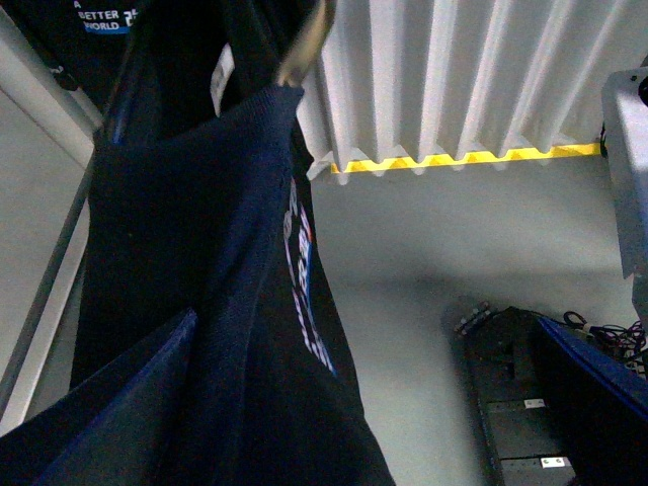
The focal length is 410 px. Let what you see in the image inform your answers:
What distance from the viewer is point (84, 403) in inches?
2.59

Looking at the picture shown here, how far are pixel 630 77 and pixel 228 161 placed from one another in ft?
1.572

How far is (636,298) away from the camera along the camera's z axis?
35.8 cm

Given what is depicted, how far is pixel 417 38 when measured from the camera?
112.6 centimetres

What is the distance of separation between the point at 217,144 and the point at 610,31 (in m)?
1.498

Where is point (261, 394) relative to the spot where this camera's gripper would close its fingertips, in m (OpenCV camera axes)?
(-0.027, 0.021, 0.007)

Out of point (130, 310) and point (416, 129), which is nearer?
point (130, 310)

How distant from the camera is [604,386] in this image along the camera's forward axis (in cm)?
7.6

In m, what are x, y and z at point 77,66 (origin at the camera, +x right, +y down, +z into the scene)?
(-0.497, -0.369, 0.808)

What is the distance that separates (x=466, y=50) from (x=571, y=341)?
130.9 centimetres

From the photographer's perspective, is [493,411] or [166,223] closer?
[166,223]

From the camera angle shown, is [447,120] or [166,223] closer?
[166,223]

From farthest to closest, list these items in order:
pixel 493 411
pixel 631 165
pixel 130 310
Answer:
pixel 493 411
pixel 631 165
pixel 130 310

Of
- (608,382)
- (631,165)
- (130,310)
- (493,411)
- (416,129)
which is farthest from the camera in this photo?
(416,129)

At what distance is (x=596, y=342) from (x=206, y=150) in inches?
49.18

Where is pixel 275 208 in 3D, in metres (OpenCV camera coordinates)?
(-0.012, -0.010, 0.102)

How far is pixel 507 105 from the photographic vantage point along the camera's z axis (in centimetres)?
138.3

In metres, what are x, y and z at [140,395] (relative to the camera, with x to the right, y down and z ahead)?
(-0.033, 0.026, 0.072)

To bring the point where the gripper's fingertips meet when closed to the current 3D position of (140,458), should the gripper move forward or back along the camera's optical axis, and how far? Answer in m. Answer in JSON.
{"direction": "back", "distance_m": 0.027}

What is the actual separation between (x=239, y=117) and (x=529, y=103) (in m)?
1.600

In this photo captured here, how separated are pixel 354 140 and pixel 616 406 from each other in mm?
1541

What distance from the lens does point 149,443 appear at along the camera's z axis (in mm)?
78

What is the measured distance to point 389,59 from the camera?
1.194 m

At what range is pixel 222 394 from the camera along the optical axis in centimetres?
9.2

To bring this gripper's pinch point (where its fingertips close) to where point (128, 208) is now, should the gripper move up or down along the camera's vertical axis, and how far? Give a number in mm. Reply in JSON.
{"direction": "up", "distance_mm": 30}

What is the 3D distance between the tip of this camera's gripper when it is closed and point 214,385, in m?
0.039

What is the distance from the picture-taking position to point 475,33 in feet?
3.705
